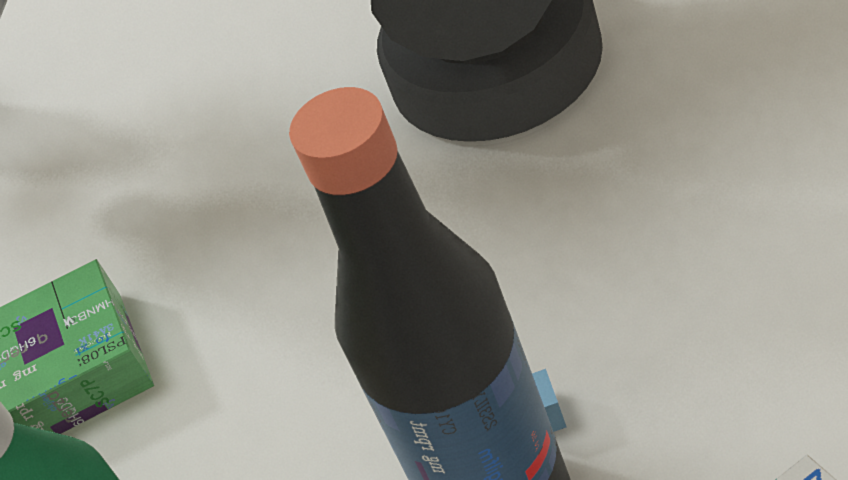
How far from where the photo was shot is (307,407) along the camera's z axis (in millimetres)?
709

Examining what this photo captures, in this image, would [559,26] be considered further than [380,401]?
Yes

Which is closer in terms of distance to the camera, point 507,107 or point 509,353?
point 509,353

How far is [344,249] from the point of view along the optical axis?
0.508 metres

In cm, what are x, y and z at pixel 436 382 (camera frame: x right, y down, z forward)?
(0.4, 4.9, 53.1)

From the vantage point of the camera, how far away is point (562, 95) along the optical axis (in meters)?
0.777

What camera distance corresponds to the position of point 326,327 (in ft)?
2.419

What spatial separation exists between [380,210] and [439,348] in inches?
2.34

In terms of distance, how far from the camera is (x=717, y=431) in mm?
643

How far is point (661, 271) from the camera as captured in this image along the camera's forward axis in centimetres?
70.5

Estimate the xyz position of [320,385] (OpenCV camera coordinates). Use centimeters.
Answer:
(-4.7, 6.7, 71.5)

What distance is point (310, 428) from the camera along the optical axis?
2.299 feet

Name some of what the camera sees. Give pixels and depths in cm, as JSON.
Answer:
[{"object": "bottle", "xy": [420, 310], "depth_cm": 51.6}]

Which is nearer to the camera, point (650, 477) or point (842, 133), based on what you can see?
point (650, 477)

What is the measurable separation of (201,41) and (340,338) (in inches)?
16.01

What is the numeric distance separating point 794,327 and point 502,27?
199 millimetres

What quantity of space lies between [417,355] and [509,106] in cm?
27.0

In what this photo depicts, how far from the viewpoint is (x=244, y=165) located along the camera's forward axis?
82.7 cm
